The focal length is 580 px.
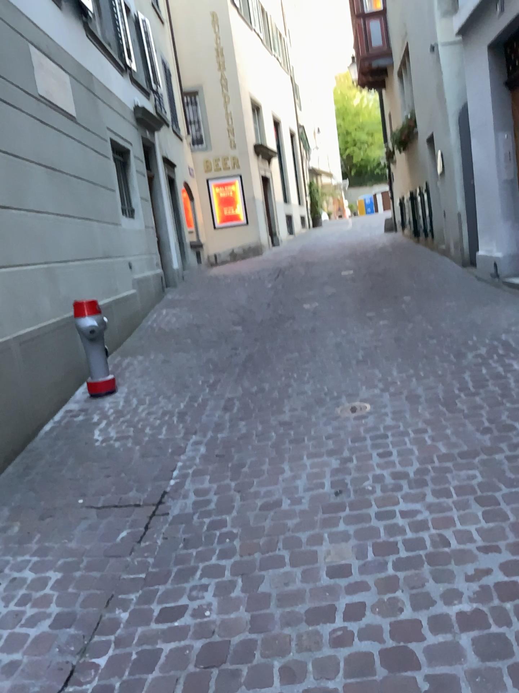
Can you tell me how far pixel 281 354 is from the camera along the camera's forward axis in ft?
15.9

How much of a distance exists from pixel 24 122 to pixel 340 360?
3.12 metres

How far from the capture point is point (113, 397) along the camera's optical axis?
14.6 feet

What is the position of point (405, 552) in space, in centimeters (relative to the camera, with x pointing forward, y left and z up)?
(205, -52, -75)

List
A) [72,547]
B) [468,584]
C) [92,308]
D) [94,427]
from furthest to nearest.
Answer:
1. [92,308]
2. [94,427]
3. [72,547]
4. [468,584]

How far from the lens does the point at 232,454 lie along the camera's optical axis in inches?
126

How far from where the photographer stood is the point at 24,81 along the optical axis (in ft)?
15.3

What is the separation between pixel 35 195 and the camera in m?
4.62

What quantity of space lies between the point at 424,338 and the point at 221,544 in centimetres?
273

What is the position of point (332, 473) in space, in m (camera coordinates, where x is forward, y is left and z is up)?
(2.75, -0.35, -0.64)

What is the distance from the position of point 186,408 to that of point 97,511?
1.31 m

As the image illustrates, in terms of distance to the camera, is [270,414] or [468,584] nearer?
[468,584]

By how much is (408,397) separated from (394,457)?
811 mm

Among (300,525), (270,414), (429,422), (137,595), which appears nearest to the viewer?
(137,595)

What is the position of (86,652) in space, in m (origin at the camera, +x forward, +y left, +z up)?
(1.88, 0.56, -1.02)

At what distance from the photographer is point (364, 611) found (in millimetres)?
1804

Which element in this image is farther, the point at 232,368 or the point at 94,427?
the point at 232,368

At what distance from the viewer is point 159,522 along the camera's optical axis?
2611mm

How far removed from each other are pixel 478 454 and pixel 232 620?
1.37 metres

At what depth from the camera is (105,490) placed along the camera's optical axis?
303 centimetres

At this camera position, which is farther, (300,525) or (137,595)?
(300,525)

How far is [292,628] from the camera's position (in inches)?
71.0

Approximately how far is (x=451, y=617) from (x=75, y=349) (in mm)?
3840
